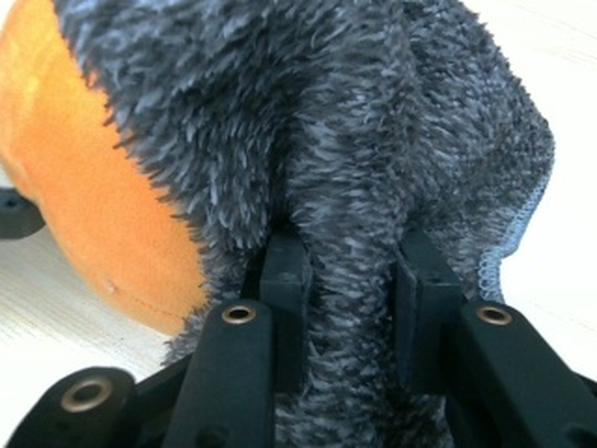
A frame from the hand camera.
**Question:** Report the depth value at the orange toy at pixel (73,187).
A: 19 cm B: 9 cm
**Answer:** B

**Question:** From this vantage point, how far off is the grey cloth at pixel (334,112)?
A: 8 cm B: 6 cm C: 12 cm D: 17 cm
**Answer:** A

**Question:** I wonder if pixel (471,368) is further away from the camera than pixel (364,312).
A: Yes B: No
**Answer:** B

